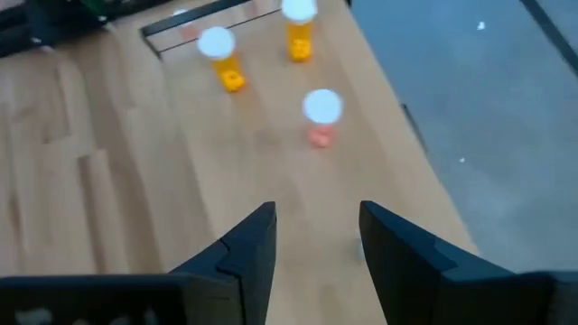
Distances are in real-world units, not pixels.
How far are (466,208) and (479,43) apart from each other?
0.805m

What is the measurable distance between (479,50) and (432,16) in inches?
10.99

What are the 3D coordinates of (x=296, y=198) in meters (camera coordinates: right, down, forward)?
(0.002, 0.030, 0.248)

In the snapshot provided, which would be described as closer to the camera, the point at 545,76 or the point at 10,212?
the point at 10,212

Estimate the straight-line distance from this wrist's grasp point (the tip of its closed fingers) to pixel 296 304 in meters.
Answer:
0.151

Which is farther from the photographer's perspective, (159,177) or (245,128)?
(159,177)

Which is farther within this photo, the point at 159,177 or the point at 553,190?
the point at 553,190

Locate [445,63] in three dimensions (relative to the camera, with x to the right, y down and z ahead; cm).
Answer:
(71.2, -46.8, 137.1)

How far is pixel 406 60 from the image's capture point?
1.388m

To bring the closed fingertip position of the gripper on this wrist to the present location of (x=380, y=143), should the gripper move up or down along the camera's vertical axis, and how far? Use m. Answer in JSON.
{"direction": "up", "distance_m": 0.036}

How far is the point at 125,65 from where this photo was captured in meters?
0.461

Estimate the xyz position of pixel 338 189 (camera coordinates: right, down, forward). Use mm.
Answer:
(37, 22, 248)

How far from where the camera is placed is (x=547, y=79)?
1.329m

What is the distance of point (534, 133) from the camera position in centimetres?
127.0

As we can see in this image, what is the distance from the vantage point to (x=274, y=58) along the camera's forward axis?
28.3 cm

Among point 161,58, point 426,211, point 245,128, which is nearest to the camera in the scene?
point 426,211

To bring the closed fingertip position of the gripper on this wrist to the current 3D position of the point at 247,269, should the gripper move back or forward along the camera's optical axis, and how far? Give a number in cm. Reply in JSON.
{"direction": "back", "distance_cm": 4.6}

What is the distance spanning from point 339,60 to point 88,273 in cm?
40.9

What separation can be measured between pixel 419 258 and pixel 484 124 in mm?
1483

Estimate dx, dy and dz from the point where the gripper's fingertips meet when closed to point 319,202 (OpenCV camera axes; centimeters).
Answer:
(1.0, 1.5, 13.7)

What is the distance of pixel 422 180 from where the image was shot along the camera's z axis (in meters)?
0.248

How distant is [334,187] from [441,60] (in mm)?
1403

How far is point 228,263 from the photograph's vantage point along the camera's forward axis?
0.062m

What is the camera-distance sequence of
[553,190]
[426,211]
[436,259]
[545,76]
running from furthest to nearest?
[545,76], [553,190], [426,211], [436,259]

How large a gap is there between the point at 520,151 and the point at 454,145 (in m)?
0.281

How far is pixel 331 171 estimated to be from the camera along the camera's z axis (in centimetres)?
25.2

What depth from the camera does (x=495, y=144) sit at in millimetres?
1264
